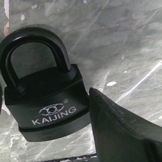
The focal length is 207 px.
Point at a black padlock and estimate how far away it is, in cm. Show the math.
Location: (52, 111)
Edges: (4, 95), (79, 70)
Size in pixels = sqrt((79 - 4)**2 + (95 - 70)**2) = 79 px
Actual size ~ 5.1 cm
Distance = focal length * actual size / size in pixels = 207 * 5.1 / 79 = 13.4 cm
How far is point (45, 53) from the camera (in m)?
0.135
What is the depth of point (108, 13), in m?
0.125
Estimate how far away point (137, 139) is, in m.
0.063
